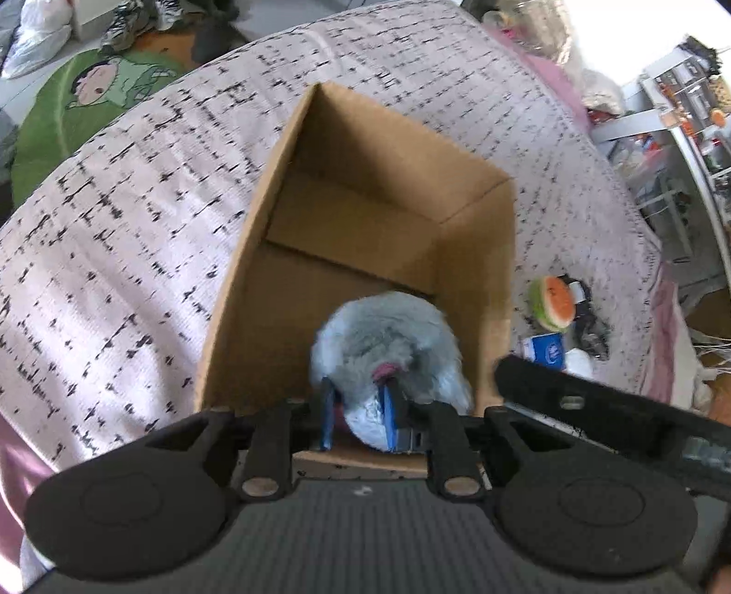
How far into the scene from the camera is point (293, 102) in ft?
0.92

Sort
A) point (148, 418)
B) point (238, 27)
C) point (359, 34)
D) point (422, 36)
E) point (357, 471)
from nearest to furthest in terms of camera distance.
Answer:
point (148, 418) → point (357, 471) → point (359, 34) → point (422, 36) → point (238, 27)

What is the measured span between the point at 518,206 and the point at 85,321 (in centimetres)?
43.5

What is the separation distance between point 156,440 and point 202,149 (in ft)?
0.76

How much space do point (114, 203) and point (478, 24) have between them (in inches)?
28.14

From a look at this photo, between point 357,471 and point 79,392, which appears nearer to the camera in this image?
point 79,392

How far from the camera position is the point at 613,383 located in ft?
1.27

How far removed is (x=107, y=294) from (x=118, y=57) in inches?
39.68

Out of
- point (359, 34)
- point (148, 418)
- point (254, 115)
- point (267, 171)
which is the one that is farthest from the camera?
point (359, 34)

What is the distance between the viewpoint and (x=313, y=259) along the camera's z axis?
0.817 feet

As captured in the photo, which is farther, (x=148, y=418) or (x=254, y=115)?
(x=254, y=115)

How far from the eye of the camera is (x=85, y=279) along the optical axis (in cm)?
17.2

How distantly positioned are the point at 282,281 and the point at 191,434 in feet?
0.54

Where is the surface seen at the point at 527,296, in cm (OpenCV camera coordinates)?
(17.1, -0.1, 33.6)

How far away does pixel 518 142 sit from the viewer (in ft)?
1.39

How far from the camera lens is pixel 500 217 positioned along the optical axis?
0.23 m

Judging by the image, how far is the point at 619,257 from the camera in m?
0.47

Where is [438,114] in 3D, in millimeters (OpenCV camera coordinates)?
(87, -216, 361)

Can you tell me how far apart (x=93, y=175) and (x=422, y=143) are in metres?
0.24

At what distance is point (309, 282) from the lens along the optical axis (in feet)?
0.80

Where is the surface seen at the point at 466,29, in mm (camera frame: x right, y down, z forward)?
(186, -491, 470)

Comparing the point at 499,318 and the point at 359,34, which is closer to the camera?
the point at 499,318

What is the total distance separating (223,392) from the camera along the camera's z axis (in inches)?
7.96
